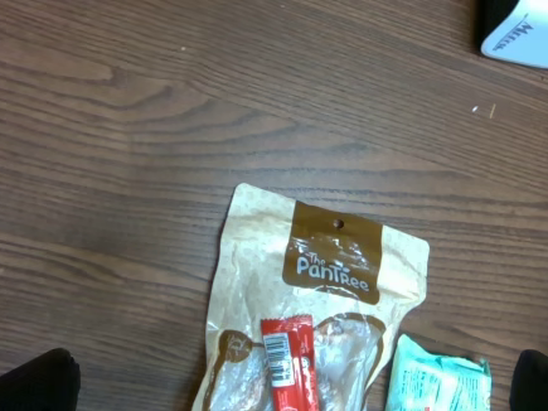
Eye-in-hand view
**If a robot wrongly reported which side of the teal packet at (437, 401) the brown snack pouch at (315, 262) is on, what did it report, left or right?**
Right

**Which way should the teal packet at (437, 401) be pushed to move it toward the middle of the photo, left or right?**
Left

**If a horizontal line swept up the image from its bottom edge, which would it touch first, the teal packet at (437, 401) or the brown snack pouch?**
The teal packet

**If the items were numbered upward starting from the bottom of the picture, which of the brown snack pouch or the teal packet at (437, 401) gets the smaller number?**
The teal packet

